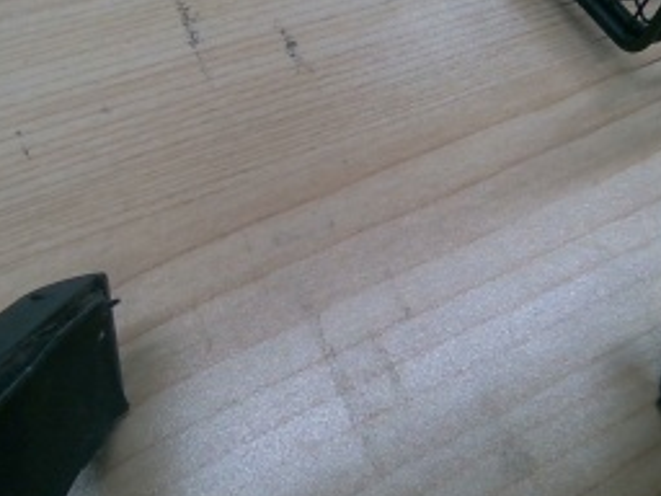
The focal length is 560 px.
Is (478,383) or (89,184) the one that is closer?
(478,383)

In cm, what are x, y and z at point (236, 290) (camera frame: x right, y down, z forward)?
(-1.8, 0.8, 10.5)

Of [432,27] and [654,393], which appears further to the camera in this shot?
[432,27]

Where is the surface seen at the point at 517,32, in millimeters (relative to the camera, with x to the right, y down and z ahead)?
(45, -52, 137)

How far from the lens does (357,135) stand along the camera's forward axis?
0.122 meters

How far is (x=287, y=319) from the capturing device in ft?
0.335

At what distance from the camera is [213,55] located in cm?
13.4

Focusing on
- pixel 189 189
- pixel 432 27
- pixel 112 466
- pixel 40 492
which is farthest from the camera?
pixel 432 27

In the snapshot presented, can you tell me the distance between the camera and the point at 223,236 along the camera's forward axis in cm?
11.1

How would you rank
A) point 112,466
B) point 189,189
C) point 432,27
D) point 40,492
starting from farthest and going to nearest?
point 432,27 > point 189,189 > point 112,466 > point 40,492

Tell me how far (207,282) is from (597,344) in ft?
0.236

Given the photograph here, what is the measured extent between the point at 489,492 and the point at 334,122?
79mm

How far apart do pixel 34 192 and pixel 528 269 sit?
10.0cm

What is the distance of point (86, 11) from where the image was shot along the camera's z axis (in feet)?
0.464

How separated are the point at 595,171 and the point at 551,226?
0.017 m

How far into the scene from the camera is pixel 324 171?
0.386 ft

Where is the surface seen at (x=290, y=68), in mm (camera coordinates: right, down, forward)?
(-9, -42, 132)

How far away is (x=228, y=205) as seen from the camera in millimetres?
114

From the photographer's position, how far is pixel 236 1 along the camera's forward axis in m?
0.143

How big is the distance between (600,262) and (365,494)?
62mm

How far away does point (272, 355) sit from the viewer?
0.099 metres

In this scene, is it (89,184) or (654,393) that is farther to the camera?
(89,184)

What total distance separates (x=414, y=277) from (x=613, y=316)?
0.120 ft
